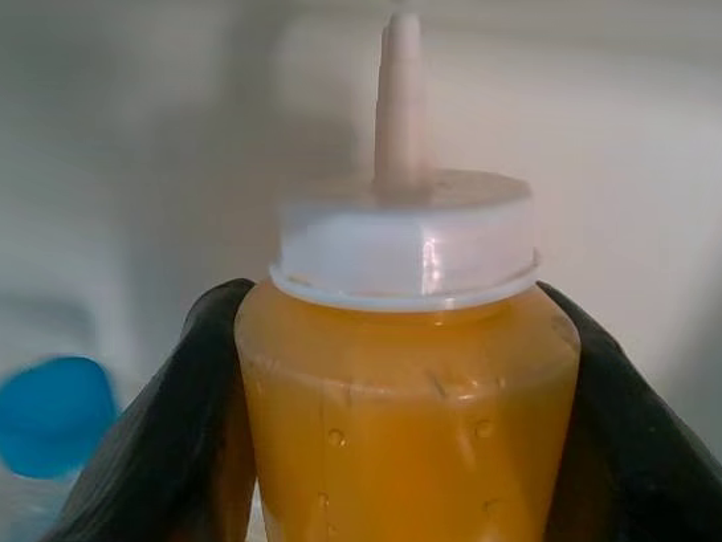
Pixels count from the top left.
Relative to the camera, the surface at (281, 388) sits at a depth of 2.4 inches.
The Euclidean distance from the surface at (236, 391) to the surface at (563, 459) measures 1.7 inches.
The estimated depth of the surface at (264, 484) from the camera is 2.7 inches.
